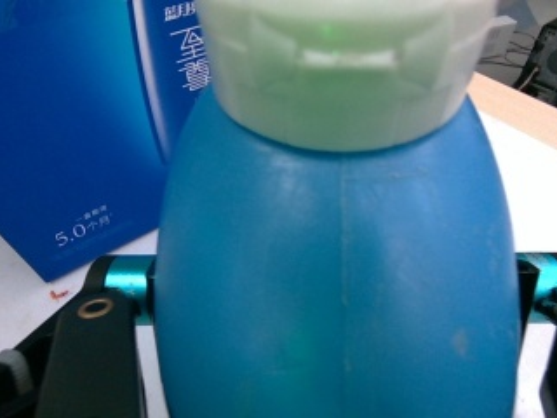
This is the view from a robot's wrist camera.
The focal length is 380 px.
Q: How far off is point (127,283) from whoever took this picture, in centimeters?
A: 9.2 cm.
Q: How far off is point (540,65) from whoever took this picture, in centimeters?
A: 115.8 cm.
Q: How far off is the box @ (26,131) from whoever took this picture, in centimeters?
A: 17.2 cm.
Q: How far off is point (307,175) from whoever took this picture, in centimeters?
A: 6.3 cm.
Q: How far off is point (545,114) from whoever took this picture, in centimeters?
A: 36.4 cm.
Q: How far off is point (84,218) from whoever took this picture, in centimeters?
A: 21.9 cm.
